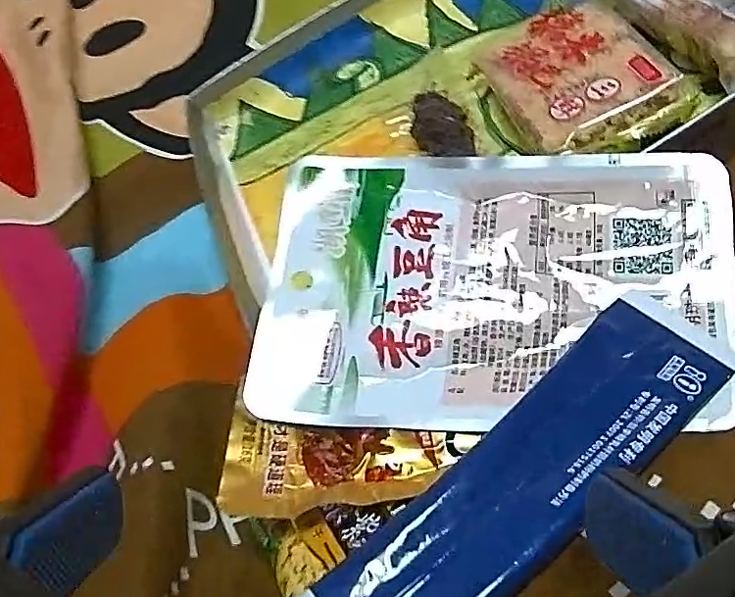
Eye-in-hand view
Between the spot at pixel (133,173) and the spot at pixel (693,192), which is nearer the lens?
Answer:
The spot at pixel (693,192)
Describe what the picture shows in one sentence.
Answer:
Several packaged snacks with Chinese writing, including a silvery-white packet and a long dark blue one, lie in and around an open box on a colourful cartoon-print cloth, with two dark gripper tips at the bottom edges.
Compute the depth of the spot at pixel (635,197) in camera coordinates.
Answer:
Roughly 0.230 m
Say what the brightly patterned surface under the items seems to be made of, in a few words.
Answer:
Printed fabric
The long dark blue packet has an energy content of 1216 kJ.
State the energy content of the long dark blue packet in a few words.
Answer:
1216 kJ
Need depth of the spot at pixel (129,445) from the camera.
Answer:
Roughly 0.272 m
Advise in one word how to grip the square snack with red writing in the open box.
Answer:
Gently
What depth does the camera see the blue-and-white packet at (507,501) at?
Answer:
Roughly 0.179 m
